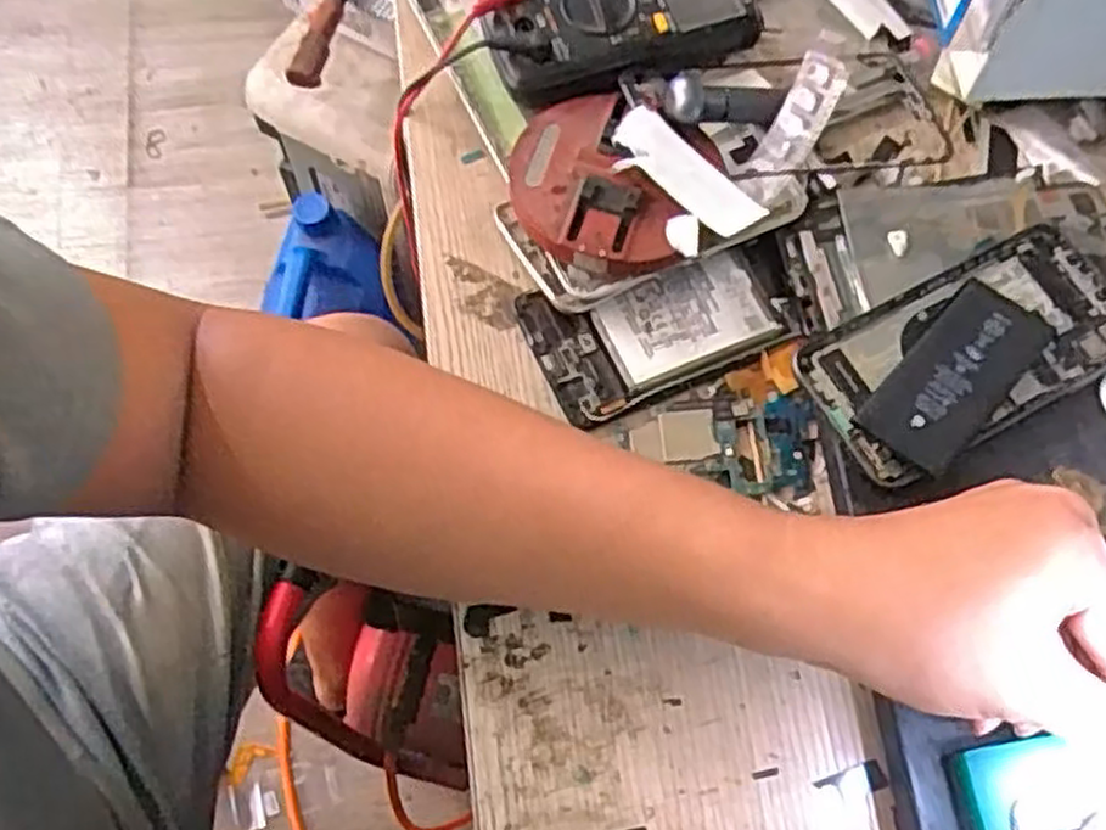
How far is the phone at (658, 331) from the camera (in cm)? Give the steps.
Edge pixels: (538, 368), (798, 304)
Real size parallel to the image plane ≈ 12.2 cm
Apparent size = √((798 − 538)² + (368 − 304)²) = 268 px
Focal length ≈ 940 px
Distance from the camera = focal length × real size ÷ apparent size = 940 × 12.2 ÷ 268 = 42.8 cm
